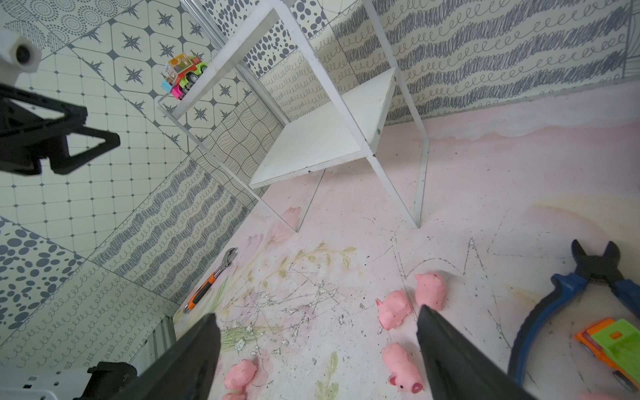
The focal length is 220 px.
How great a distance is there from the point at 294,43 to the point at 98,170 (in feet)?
1.960

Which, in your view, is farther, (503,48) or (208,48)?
(208,48)

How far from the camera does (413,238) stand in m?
0.350

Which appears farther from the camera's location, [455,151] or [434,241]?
[455,151]

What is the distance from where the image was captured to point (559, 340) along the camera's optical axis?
0.657 ft

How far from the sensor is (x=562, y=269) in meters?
0.227

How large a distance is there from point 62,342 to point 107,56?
0.682 meters

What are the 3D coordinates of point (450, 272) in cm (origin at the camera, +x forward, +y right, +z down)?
(28.9, 17.3, 9.2)

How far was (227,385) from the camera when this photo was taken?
13.96 inches

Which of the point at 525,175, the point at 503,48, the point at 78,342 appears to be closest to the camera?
the point at 525,175

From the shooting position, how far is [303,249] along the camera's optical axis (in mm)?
491

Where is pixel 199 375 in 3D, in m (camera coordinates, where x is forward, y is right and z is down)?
(0.081, -0.042, 0.061)

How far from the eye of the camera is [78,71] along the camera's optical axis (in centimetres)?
54.3

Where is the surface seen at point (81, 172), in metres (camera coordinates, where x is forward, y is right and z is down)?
(0.557, -0.588, -0.054)

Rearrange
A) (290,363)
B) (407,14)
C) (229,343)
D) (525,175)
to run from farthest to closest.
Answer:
(229,343)
(407,14)
(290,363)
(525,175)

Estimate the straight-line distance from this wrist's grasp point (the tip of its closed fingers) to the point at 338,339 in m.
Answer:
0.270

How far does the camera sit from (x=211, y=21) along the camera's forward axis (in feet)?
2.287

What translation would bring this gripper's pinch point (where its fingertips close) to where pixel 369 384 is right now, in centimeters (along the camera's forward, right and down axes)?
(17.1, 6.2, 15.9)

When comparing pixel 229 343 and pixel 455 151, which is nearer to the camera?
pixel 455 151

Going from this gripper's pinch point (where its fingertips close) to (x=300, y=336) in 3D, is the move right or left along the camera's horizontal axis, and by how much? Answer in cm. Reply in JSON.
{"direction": "left", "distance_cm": 2.6}

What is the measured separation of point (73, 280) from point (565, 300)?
91.6 cm

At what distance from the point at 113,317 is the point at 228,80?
29.23 inches

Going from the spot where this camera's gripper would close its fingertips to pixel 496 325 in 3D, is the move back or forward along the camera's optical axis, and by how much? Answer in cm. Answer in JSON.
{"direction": "forward", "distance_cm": 13.6}

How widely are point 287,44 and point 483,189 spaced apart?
22.62 inches

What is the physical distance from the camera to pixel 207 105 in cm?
73.0

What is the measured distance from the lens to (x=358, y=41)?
1.639 ft

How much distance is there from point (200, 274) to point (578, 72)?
3.227ft
